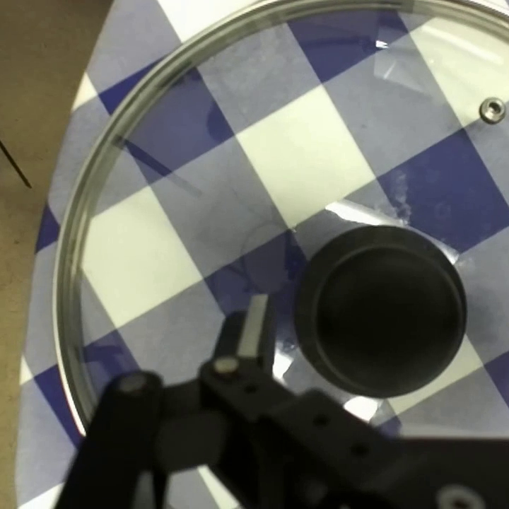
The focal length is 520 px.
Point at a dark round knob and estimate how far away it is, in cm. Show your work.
Position in the image: (381, 309)
Opposite edges: (380, 226), (380, 396)
Size in pixels = 396 - 226 = 170 px
Actual size ≈ 5.5 cm
Distance from the camera = focal length · actual size / size in pixels = 520 · 5.5 / 170 = 16.8 cm
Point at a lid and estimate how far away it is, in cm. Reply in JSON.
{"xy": [340, 115], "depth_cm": 20.9}
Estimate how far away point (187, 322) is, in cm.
21.3
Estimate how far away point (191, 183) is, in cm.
21.0
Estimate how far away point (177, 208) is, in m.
0.211
